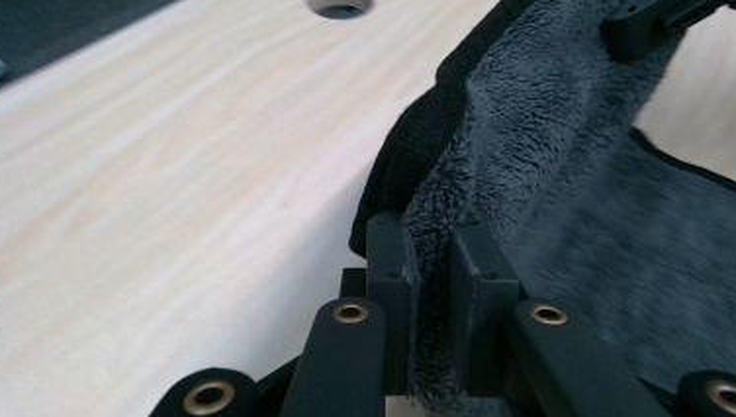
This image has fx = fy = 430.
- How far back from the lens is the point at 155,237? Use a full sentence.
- In this image, the depth of the point at 155,237 is roughly 204 millimeters.
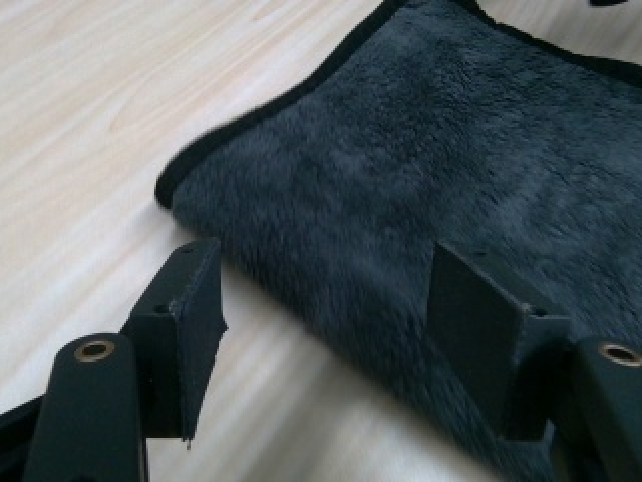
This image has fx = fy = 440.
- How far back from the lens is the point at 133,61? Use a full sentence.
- In this image, the depth of the point at 133,61 is roughly 204 millimeters.
